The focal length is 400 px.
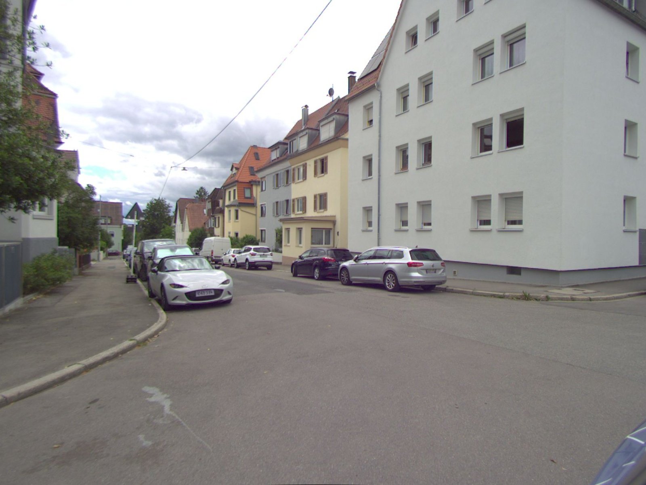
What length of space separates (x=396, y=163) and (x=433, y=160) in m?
2.72

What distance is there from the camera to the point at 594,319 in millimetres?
7983

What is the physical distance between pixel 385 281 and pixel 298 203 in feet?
85.8

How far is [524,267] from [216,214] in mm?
59270

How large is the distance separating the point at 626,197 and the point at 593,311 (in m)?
8.42

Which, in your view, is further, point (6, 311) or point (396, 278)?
point (396, 278)

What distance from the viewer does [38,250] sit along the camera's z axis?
47.5 feet

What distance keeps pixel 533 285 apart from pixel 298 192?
26908mm

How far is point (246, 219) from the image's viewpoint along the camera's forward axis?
5599cm

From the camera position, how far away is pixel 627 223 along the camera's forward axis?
15715 millimetres

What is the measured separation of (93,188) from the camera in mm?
22501

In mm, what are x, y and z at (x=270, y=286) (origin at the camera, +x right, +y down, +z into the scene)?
(-1841, 1479, 14020)

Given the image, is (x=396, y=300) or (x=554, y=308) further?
(x=396, y=300)

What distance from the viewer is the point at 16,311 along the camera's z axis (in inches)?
333

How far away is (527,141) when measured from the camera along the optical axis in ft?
45.4

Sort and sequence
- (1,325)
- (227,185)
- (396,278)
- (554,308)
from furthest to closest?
(227,185), (396,278), (554,308), (1,325)

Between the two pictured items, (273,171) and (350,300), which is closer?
(350,300)

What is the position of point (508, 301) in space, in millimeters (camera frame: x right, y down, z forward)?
(4783, 1474, 10449)

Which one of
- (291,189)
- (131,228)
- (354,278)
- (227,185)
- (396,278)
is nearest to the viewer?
(396,278)

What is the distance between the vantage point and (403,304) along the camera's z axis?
9.93m

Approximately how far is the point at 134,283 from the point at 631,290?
698 inches

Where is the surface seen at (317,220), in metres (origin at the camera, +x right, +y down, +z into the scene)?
(-0.41, -1.63, 30.78)

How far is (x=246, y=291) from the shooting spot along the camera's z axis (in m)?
12.8
